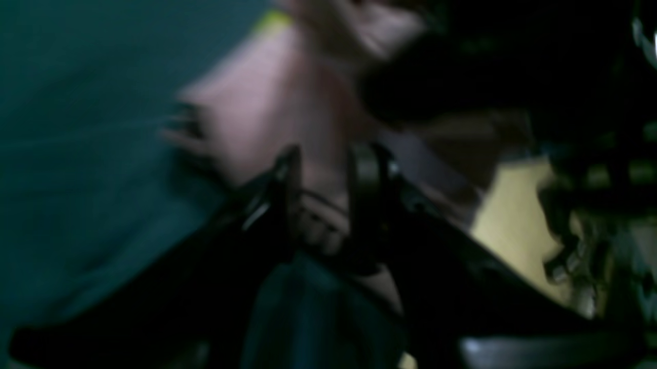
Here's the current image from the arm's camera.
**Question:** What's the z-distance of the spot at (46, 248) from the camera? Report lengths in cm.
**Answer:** ~11 cm.

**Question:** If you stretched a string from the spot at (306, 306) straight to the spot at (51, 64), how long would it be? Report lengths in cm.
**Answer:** ~16 cm.

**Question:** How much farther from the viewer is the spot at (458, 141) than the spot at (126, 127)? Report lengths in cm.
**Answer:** ~8 cm.

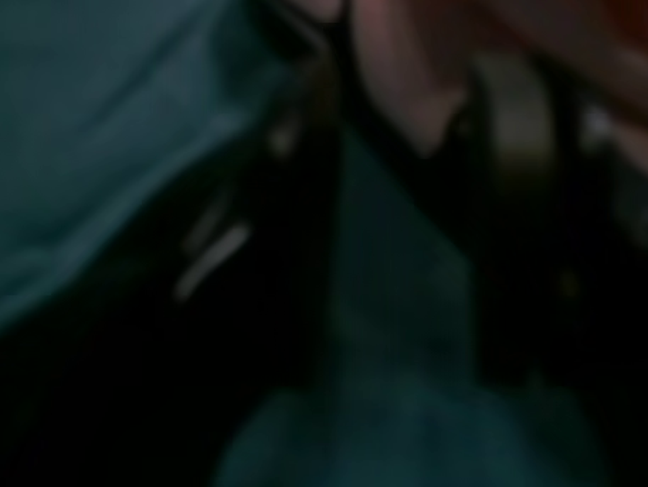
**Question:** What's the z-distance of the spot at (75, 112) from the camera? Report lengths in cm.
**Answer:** ~15 cm.

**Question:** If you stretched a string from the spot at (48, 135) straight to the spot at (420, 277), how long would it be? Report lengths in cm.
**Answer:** ~8 cm.

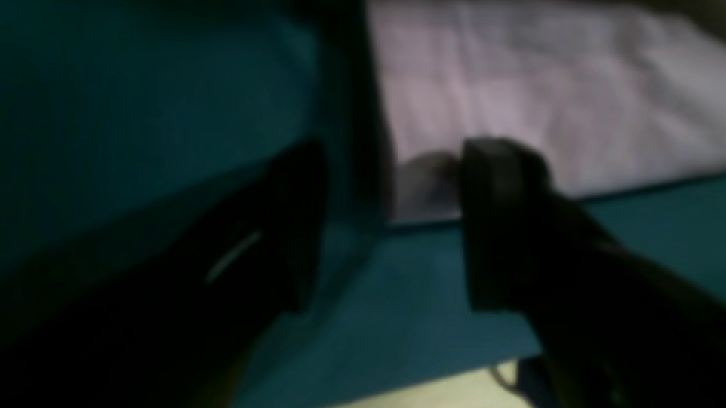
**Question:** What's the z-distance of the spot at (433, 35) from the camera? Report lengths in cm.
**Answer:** ~12 cm.

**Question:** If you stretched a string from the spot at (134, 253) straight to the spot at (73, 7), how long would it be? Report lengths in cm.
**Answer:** ~6 cm.

